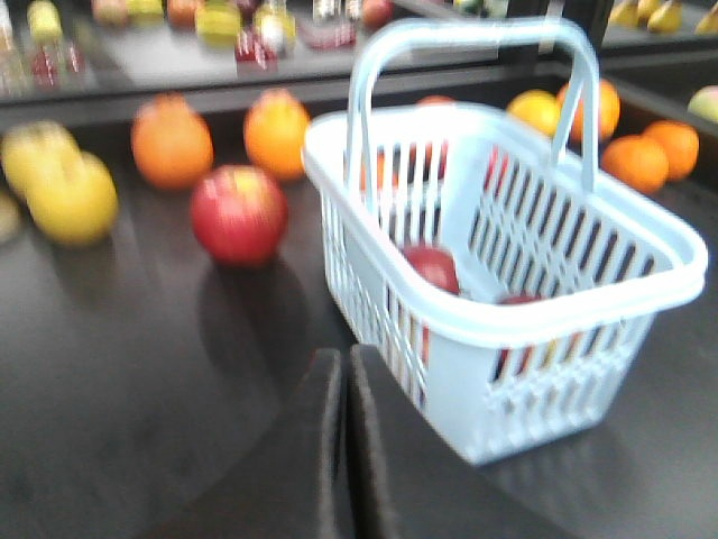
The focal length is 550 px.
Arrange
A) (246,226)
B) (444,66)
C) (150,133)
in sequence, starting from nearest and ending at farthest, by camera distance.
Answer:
(246,226)
(150,133)
(444,66)

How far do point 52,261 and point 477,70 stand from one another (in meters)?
0.75

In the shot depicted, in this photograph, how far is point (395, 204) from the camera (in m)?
0.53

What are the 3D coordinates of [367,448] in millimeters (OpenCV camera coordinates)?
(2, 30, 81)

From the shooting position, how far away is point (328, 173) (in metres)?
0.39

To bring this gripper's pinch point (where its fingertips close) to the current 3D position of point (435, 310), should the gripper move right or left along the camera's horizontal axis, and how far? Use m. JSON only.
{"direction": "right", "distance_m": 0.042}

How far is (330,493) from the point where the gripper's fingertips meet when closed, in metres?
0.05

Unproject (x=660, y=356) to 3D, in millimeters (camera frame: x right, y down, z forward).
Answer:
(256, 94, 467)

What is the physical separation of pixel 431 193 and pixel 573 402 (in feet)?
0.77

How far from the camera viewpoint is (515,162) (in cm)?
47.5

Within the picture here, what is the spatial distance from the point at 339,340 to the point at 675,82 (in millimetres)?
943

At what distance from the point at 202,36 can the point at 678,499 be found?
1147 mm

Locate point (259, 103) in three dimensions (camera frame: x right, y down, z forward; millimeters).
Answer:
(-123, -187, 748)

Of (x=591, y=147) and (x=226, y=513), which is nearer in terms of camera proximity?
(x=226, y=513)

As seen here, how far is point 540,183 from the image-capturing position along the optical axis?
46.1 cm

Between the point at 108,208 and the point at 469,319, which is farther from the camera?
the point at 108,208

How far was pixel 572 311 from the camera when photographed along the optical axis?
0.910 feet

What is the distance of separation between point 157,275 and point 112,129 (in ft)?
0.84

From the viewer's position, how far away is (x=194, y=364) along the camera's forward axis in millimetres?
436

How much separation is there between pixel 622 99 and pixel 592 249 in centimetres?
53.5

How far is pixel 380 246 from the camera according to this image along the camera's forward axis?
0.32 meters

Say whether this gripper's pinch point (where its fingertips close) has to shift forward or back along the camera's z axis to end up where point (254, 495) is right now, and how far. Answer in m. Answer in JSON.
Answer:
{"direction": "back", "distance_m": 0.055}

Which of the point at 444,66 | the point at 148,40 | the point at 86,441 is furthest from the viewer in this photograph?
the point at 148,40

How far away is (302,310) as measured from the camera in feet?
1.63

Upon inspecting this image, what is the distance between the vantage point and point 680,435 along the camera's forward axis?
1.312ft

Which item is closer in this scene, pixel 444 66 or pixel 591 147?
pixel 591 147

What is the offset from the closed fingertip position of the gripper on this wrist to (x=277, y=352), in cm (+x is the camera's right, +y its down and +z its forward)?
(-6.0, 5.8, 33.1)
